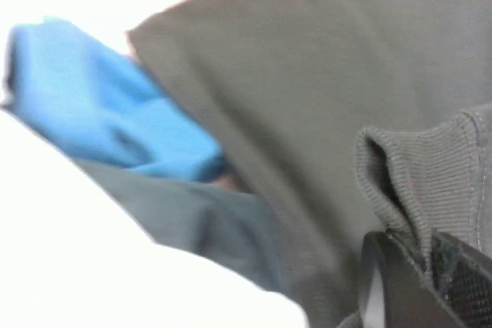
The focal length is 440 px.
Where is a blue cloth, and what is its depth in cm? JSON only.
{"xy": [89, 101], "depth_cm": 19.2}
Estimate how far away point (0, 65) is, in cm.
17.3
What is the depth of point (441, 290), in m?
0.10
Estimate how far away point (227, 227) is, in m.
0.17
